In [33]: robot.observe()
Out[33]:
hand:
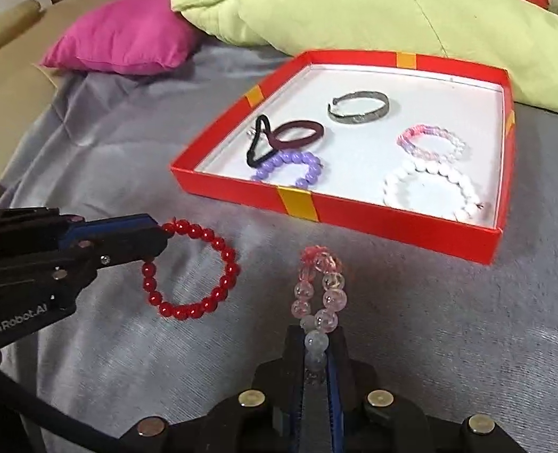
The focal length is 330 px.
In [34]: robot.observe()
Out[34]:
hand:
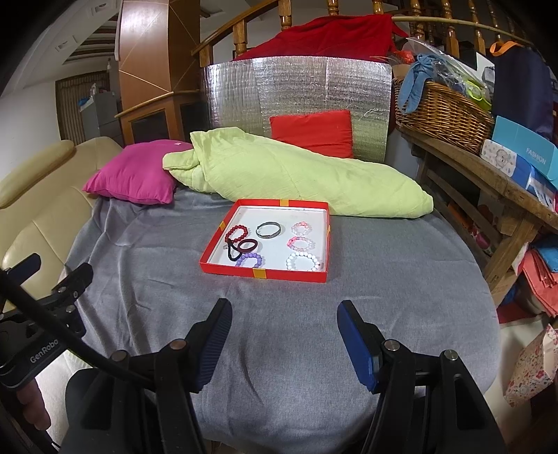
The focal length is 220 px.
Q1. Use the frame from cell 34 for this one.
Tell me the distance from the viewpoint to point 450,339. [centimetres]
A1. 28.0 centimeters, roughly.

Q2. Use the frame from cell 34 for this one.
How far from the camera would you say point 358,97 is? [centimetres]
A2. Around 83.9 centimeters.

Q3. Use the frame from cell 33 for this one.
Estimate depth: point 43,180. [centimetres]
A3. Close to 46.2 centimeters.

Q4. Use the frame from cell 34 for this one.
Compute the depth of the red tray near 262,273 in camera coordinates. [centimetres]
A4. 41.6 centimeters from the camera.

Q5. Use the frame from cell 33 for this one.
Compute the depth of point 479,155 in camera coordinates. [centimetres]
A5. Around 22.5 centimeters.

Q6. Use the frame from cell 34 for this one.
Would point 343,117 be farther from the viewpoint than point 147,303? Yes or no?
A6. yes

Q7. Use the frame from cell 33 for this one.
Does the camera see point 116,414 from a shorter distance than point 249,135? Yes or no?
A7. yes

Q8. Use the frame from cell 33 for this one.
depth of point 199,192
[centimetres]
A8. Approximately 28.1 centimeters.

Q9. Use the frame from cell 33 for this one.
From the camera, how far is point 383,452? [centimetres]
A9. About 6.0 centimeters.

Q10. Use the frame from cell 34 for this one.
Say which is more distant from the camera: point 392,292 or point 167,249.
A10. Point 167,249 is deeper.

